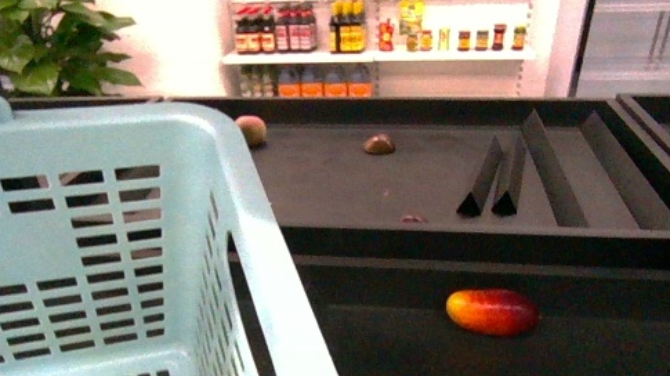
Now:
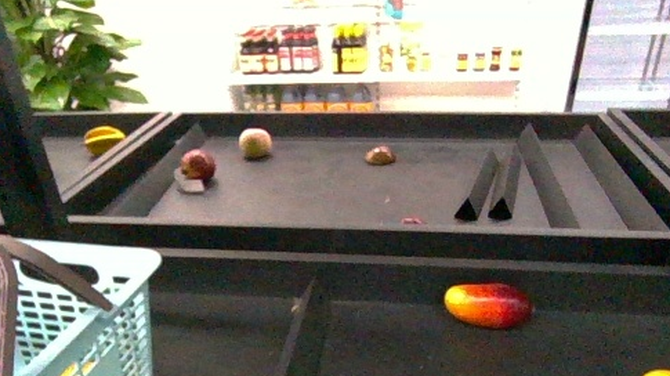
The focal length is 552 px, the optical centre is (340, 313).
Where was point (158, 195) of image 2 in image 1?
hidden
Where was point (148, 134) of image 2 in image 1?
hidden
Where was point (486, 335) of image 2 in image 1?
[490, 343]
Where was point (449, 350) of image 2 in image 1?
[451, 360]
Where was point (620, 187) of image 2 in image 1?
[630, 180]
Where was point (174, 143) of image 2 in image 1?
hidden
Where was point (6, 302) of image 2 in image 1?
moved
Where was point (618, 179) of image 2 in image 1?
[627, 170]
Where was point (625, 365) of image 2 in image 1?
out of view
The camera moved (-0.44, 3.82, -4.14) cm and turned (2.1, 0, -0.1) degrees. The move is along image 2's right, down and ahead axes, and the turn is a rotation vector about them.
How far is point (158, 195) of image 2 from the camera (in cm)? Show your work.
In image 1: hidden, so can't triangulate
Estimated depth ≈ 130.0 cm
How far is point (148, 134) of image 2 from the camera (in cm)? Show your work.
In image 1: hidden, so can't triangulate
Estimated depth ≈ 149.7 cm
